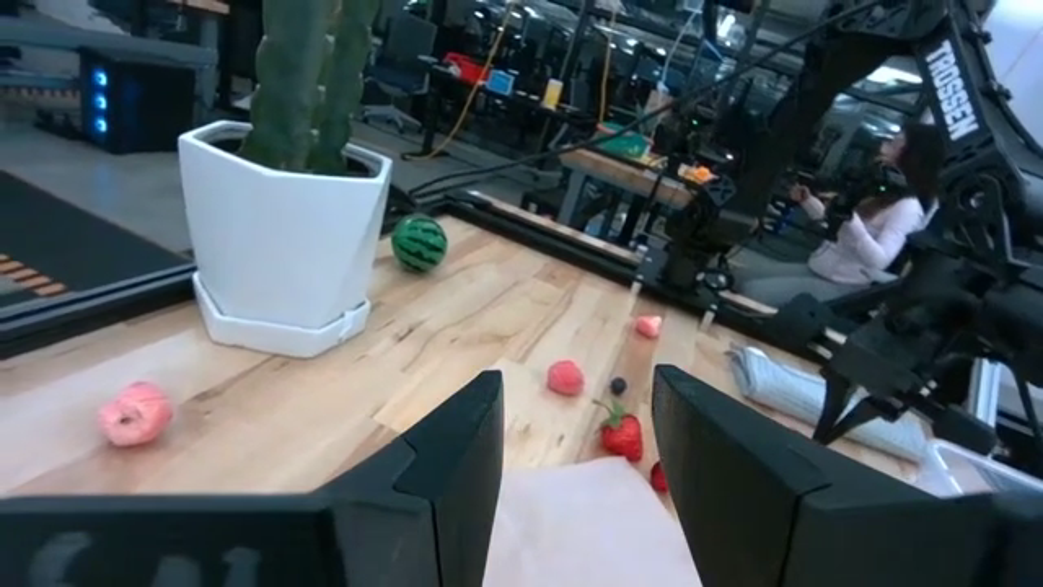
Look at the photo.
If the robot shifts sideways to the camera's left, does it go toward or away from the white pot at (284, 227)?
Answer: toward
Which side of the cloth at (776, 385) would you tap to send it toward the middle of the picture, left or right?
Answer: right
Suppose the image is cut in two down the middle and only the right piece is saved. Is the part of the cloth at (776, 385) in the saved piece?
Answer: yes
